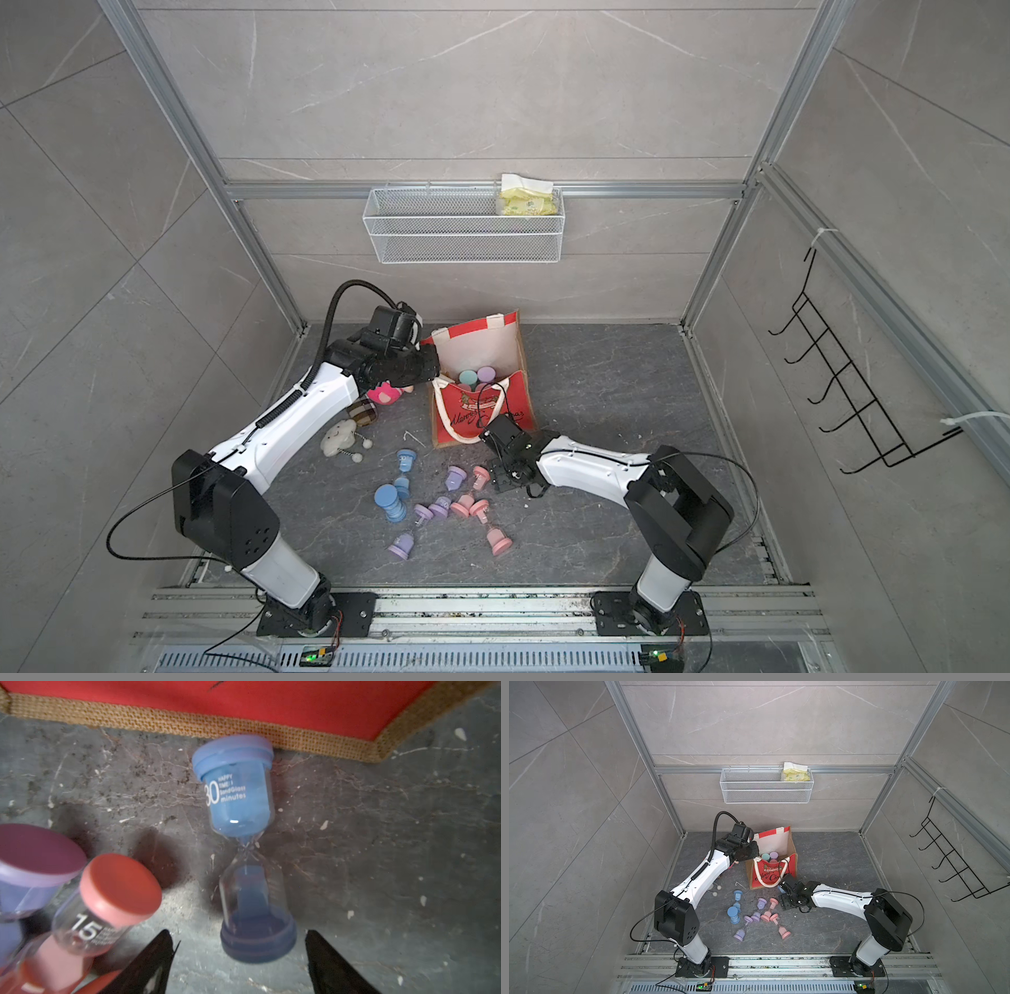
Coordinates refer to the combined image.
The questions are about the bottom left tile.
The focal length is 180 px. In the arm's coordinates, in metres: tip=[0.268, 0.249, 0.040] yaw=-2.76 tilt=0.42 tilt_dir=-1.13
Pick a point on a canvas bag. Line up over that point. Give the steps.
Canvas bag: at (271, 702)
Going straight down, the gripper lands at: (243, 937)
Offset right in the picture ≈ 0.014 m
Offset up in the picture ≈ 0.123 m
Picture right, in the arm's axes = (cos(yaw), sin(yaw)) = (cos(-2.76), sin(-2.76)) = (-0.928, -0.372)
Picture up, in the arm's axes = (-sin(yaw), cos(yaw)) = (0.372, -0.928)
Move = offset right × picture right + offset up × picture up = 0.014 × (-0.928, -0.372) + 0.123 × (0.372, -0.928) = (0.033, -0.119) m
New position = tip + move = (0.268, 0.249) + (0.033, -0.119) = (0.301, 0.130) m
Distance to move = √(0.033² + (-0.119)²) = 0.123 m
Lined up before the move (within 0.02 m)? 0.123 ≥ 0.02, so no
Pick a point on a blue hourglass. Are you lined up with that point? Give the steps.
Blue hourglass: at (240, 795)
Going straight down, the gripper lands at: (243, 937)
Offset right in the picture ≈ -0.003 m
Offset up in the picture ≈ 0.070 m
Picture right, in the arm's axes = (cos(yaw), sin(yaw)) = (cos(-2.76), sin(-2.76)) = (-0.928, -0.372)
Picture up, in the arm's axes = (-sin(yaw), cos(yaw)) = (0.372, -0.928)
Move = offset right × picture right + offset up × picture up = -0.003 × (-0.928, -0.372) + 0.070 × (0.372, -0.928) = (0.029, -0.064) m
New position = tip + move = (0.268, 0.249) + (0.029, -0.064) = (0.297, 0.185) m
Distance to move = √(0.029² + (-0.064)²) = 0.070 m
Lined up (within 0.02 m)? 0.070 ≥ 0.02, so no
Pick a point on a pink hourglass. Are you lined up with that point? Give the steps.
Pink hourglass: at (108, 897)
Going straight down, the gripper lands at: (243, 937)
Offset right in the picture ≈ -0.065 m
Offset up in the picture ≈ 0.023 m
Picture right, in the arm's axes = (cos(yaw), sin(yaw)) = (cos(-2.76), sin(-2.76)) = (-0.928, -0.372)
Picture up, in the arm's axes = (-sin(yaw), cos(yaw)) = (0.372, -0.928)
Move = offset right × picture right + offset up × picture up = -0.065 × (-0.928, -0.372) + 0.023 × (0.372, -0.928) = (0.069, 0.003) m
New position = tip + move = (0.268, 0.249) + (0.069, 0.003) = (0.337, 0.252) m
Distance to move = √(0.069² + 0.003²) = 0.069 m
Lined up (within 0.02 m)? 0.069 ≥ 0.02, so no
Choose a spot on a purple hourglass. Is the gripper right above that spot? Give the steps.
Purple hourglass: at (35, 854)
Going straight down, the gripper lands at: (243, 937)
Offset right in the picture ≈ -0.116 m
Offset up in the picture ≈ 0.040 m
Picture right, in the arm's axes = (cos(yaw), sin(yaw)) = (cos(-2.76), sin(-2.76)) = (-0.928, -0.372)
Picture up, in the arm's axes = (-sin(yaw), cos(yaw)) = (0.372, -0.928)
Move = offset right × picture right + offset up × picture up = -0.116 × (-0.928, -0.372) + 0.040 × (0.372, -0.928) = (0.123, 0.006) m
New position = tip + move = (0.268, 0.249) + (0.123, 0.006) = (0.391, 0.255) m
Distance to move = √(0.123² + 0.006²) = 0.123 m
Lined up (within 0.02 m)? 0.123 ≥ 0.02, so no
